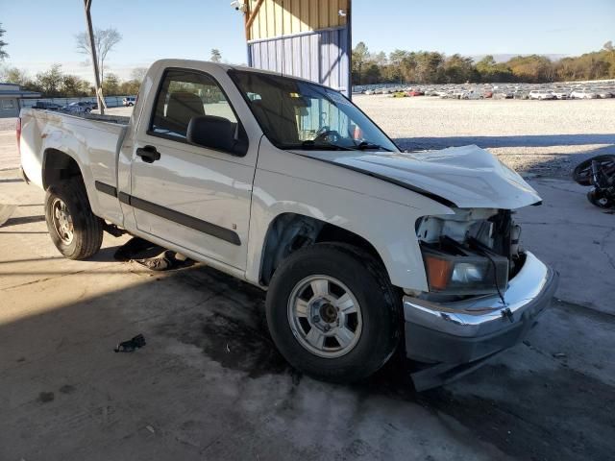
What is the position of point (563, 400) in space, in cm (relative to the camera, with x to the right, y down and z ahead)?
(155, 103, 287)

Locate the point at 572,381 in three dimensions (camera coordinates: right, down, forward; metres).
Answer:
(1.71, 0.98, 3.07)

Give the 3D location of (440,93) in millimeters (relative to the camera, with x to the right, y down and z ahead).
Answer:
(18477, -19011, 65812)

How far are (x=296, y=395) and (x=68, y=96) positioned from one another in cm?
7713

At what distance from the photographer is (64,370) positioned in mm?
2947

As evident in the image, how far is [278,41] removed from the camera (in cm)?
1078

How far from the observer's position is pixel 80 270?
466 cm

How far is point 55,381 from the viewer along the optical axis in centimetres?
282

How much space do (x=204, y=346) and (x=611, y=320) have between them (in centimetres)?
329

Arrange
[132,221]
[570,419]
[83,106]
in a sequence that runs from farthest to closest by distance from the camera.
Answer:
[83,106], [132,221], [570,419]

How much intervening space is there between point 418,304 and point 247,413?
111cm

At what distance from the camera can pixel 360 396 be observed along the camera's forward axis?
283cm

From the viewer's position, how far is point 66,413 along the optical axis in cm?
255

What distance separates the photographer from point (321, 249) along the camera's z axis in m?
2.78

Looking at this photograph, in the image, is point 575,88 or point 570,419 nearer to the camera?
point 570,419

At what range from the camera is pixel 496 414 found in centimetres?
271

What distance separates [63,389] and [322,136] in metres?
2.35

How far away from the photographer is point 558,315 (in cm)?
399

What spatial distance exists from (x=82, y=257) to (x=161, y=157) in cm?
194

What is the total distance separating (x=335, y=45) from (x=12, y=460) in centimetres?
895

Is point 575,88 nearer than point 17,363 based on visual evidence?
No

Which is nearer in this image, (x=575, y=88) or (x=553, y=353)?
(x=553, y=353)

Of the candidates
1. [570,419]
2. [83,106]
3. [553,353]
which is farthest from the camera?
[83,106]
